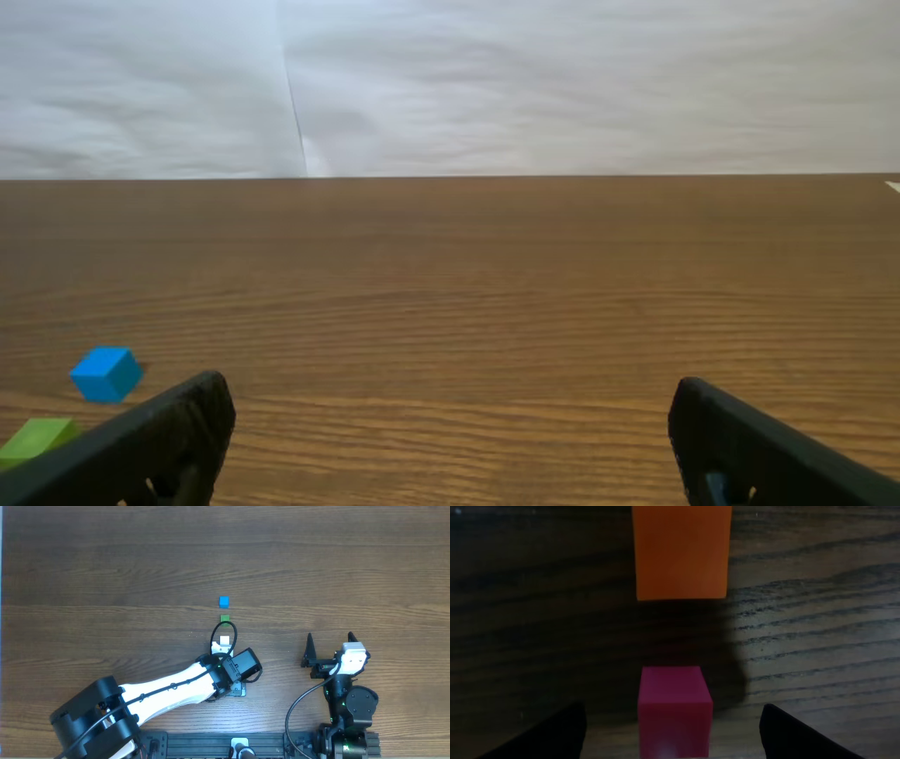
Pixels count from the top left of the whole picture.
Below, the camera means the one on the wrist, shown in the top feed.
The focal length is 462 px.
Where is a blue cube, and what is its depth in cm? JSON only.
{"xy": [104, 372], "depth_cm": 30.9}
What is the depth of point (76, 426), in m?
0.28
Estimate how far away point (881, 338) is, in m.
0.35
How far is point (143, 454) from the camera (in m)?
0.07
